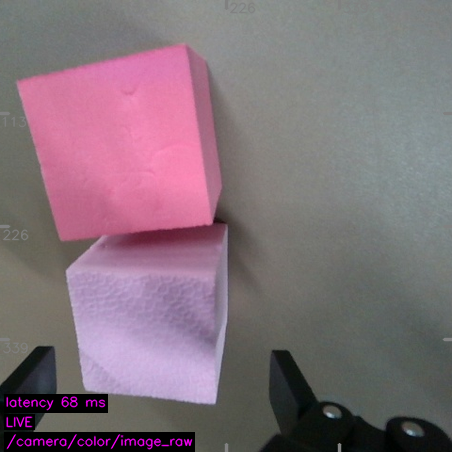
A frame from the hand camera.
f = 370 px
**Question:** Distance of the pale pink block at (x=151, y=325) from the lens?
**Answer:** about 14.1 centimeters

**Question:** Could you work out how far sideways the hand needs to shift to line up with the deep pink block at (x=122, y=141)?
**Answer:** 1.1 centimeters to the left

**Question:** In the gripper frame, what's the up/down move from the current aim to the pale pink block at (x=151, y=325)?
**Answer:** 2.7 centimeters up

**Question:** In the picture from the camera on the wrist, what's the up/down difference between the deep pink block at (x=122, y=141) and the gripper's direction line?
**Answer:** 9.5 centimeters up

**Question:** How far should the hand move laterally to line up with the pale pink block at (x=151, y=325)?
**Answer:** 0.3 centimeters to the left

